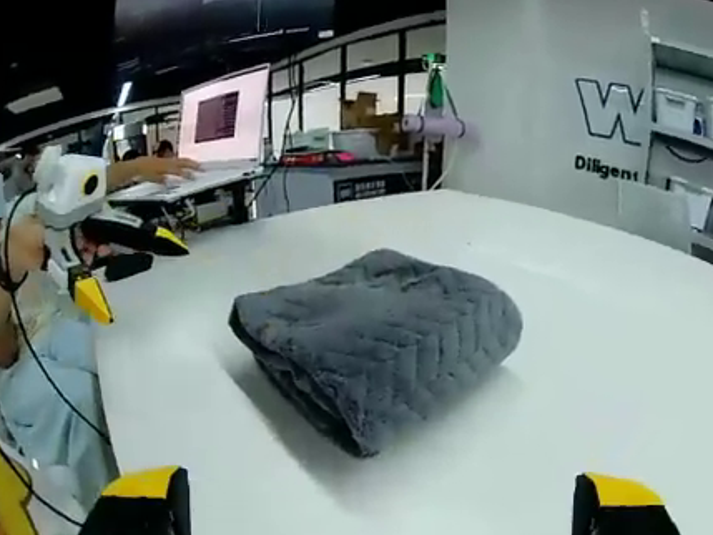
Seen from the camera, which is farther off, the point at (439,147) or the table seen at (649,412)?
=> The point at (439,147)
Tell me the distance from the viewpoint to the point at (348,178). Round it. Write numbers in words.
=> Two hundred thirty centimetres
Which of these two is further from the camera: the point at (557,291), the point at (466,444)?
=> The point at (557,291)
